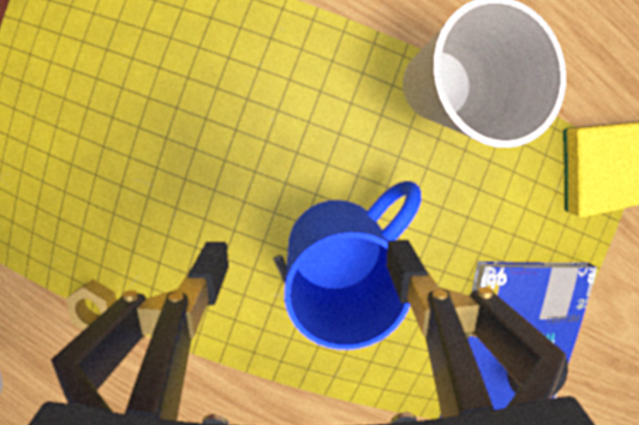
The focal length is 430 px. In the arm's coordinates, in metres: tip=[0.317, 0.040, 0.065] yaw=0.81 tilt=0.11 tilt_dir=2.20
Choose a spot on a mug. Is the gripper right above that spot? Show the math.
Mug: at (347, 270)
Going straight down, the gripper lands at: (302, 190)
Offset right in the picture ≈ 0.033 m
Offset up in the picture ≈ -0.062 m
Picture right, in the arm's axes = (cos(yaw), sin(yaw)) = (cos(0.81), sin(0.81)) = (0.689, 0.724)
Picture up, in the arm's axes = (-sin(yaw), cos(yaw)) = (-0.724, 0.689)
Move = offset right × picture right + offset up × picture up = 0.033 × (0.689, 0.724) + (-0.062) × (-0.724, 0.689) = (0.068, -0.019) m
New position = tip + move = (0.317, 0.040) + (0.068, -0.019) = (0.385, 0.021) m
Length of the move = √(0.068² + (-0.019)²) = 0.071 m
Lined up (within 0.02 m)? 0.071 ≥ 0.02, so no
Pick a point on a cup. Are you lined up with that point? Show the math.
Cup: at (489, 74)
Going straight down, the gripper lands at: (302, 190)
Offset right in the picture ≈ 0.129 m
Offset up in the picture ≈ 0.086 m
Picture right, in the arm's axes = (cos(yaw), sin(yaw)) = (cos(0.81), sin(0.81)) = (0.689, 0.724)
Picture up, in the arm's axes = (-sin(yaw), cos(yaw)) = (-0.724, 0.689)
Move = offset right × picture right + offset up × picture up = 0.129 × (0.689, 0.724) + 0.086 × (-0.724, 0.689) = (0.027, 0.153) m
New position = tip + move = (0.317, 0.040) + (0.027, 0.153) = (0.344, 0.193) m
Length of the move = √(0.027² + 0.153²) = 0.155 m
Lined up (within 0.02 m)? 0.155 ≥ 0.02, so no
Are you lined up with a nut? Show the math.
Nut: at (81, 307)
Going straight down, the gripper lands at: (302, 190)
Offset right in the picture ≈ -0.191 m
Offset up in the picture ≈ -0.099 m
Picture right, in the arm's axes = (cos(yaw), sin(yaw)) = (cos(0.81), sin(0.81)) = (0.689, 0.724)
Picture up, in the arm's axes = (-sin(yaw), cos(yaw)) = (-0.724, 0.689)
Move = offset right × picture right + offset up × picture up = -0.191 × (0.689, 0.724) + (-0.099) × (-0.724, 0.689) = (-0.060, -0.206) m
New position = tip + move = (0.317, 0.040) + (-0.060, -0.206) = (0.257, -0.166) m
Length of the move = √((-0.060)² + (-0.206)²) = 0.215 m
Lined up (within 0.02 m)? 0.215 ≥ 0.02, so no
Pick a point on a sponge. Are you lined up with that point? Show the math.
Sponge: at (612, 165)
Going straight down, the gripper lands at: (302, 190)
Offset right in the picture ≈ 0.259 m
Offset up in the picture ≈ 0.020 m
Picture right, in the arm's axes = (cos(yaw), sin(yaw)) = (cos(0.81), sin(0.81)) = (0.689, 0.724)
Picture up, in the arm's axes = (-sin(yaw), cos(yaw)) = (-0.724, 0.689)
Move = offset right × picture right + offset up × picture up = 0.259 × (0.689, 0.724) + 0.020 × (-0.724, 0.689) = (0.164, 0.201) m
New position = tip + move = (0.317, 0.040) + (0.164, 0.201) = (0.481, 0.241) m
Length of the move = √(0.164² + 0.201²) = 0.259 m
Lined up (within 0.02 m)? 0.259 ≥ 0.02, so no
